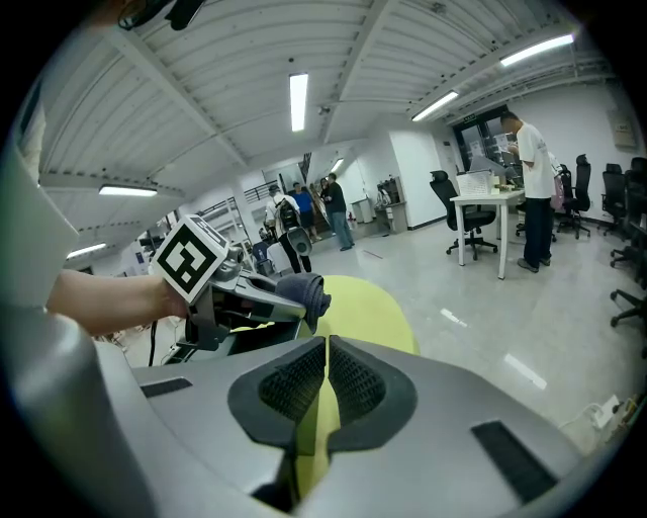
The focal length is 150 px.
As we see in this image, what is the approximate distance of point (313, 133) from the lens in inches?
118.34

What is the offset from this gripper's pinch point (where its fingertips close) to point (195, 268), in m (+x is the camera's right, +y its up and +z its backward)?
(-0.129, 0.047, -0.021)

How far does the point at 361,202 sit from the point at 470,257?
3633 millimetres

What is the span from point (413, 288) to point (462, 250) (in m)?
0.74

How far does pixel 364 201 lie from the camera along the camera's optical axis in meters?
4.57

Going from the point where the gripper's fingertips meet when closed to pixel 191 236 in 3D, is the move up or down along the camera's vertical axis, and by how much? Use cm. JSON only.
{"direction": "up", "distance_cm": 8.0}

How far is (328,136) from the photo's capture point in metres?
2.96

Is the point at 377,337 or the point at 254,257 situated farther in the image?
the point at 254,257

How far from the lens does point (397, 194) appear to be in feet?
11.04

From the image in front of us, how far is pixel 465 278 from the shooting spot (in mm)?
1248

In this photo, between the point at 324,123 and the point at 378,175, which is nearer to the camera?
the point at 324,123

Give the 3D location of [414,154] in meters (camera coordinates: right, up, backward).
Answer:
(2.109, 2.651, -3.000)

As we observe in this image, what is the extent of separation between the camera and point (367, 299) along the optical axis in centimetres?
34.0

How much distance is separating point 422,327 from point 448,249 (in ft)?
4.57

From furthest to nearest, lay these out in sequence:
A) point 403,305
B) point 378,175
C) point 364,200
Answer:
1. point 364,200
2. point 378,175
3. point 403,305

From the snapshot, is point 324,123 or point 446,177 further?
point 324,123

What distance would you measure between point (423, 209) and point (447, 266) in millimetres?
2410

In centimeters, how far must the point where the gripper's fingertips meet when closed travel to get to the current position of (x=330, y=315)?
23.6

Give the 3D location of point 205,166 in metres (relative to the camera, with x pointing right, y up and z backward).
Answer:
(-2.744, 2.145, -2.538)

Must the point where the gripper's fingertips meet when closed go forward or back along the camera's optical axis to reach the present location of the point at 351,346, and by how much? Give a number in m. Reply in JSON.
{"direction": "back", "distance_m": 0.021}

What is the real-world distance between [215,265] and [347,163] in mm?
6143

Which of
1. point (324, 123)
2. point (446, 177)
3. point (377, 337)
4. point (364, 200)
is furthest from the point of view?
point (364, 200)

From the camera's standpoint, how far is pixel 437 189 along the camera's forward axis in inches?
65.14

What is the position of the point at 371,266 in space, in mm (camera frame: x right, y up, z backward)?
(653, -63, -2291)

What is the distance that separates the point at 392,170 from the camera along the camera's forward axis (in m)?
3.26

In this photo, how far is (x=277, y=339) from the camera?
183 millimetres
